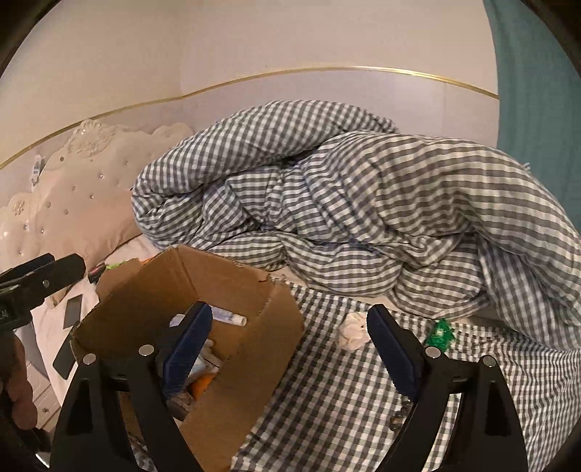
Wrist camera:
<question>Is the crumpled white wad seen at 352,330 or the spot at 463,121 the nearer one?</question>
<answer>The crumpled white wad seen at 352,330</answer>
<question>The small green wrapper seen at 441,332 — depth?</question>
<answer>~30.8 centimetres</answer>
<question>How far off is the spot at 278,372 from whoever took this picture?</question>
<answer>~27.0 centimetres</answer>
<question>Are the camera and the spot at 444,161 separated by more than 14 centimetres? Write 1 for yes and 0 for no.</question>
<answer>1</answer>
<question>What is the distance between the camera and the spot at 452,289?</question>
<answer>~32.5 centimetres</answer>
